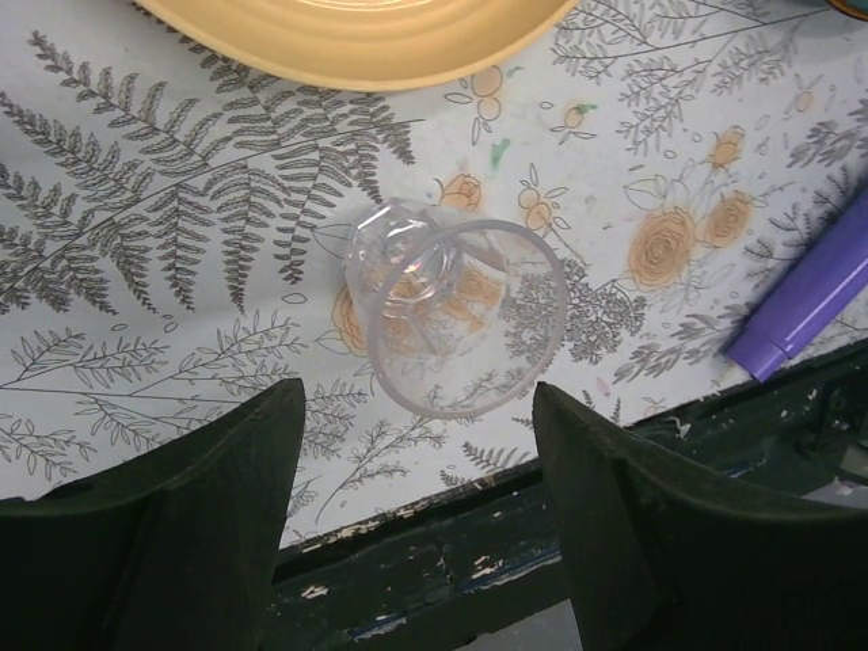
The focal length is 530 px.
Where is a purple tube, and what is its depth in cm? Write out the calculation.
Location: (827, 278)
Edge pixels: (793, 270), (839, 311)
Size in the image = sqrt((839 - 793)^2 + (311 - 270)^2) = 62 px
Real size ≈ 3.2 cm
Distance = focal length * real size / size in the image = 530 * 3.2 / 62 = 27.4 cm
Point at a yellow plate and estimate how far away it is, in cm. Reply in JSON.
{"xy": [335, 44], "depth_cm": 16.3}
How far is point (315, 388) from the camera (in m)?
0.229
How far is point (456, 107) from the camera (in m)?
0.198
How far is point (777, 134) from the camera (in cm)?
25.9
